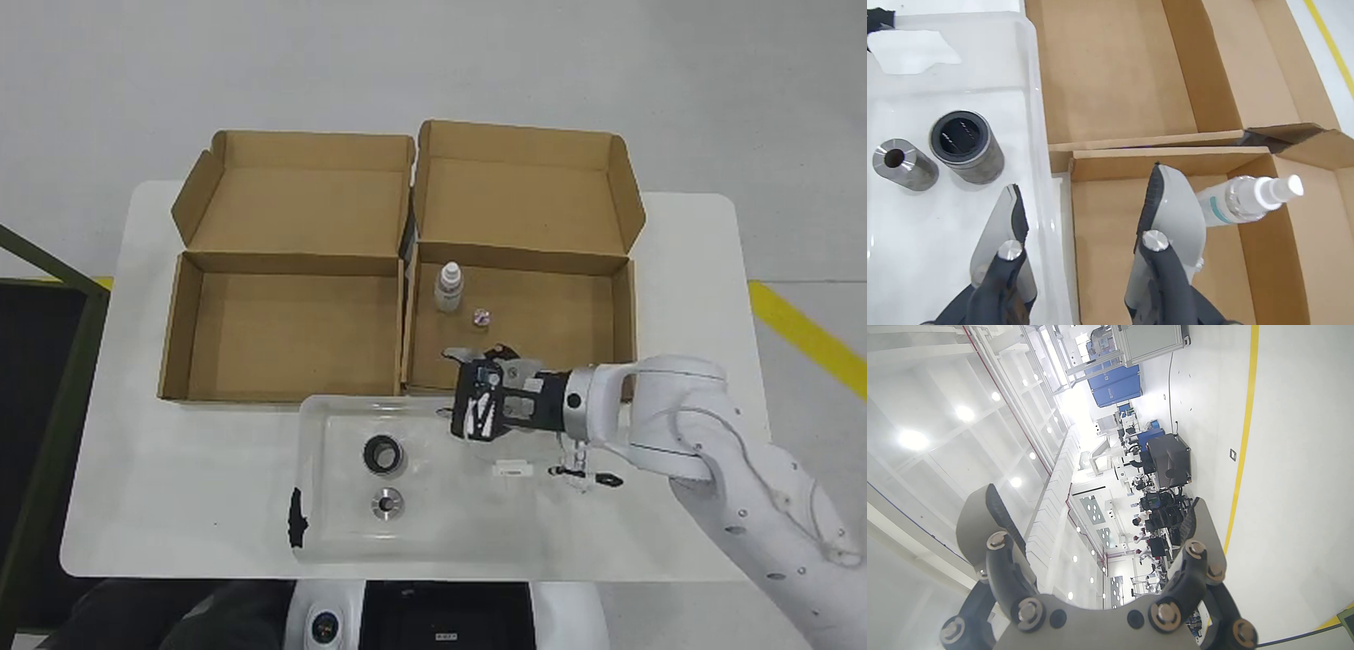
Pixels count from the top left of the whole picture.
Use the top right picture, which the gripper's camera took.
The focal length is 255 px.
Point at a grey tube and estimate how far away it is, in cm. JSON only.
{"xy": [904, 164], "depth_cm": 21.9}
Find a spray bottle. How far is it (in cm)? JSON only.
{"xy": [1240, 200], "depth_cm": 20.3}
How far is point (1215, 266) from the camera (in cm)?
29.0
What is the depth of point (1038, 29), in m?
0.329
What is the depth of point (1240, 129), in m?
0.264
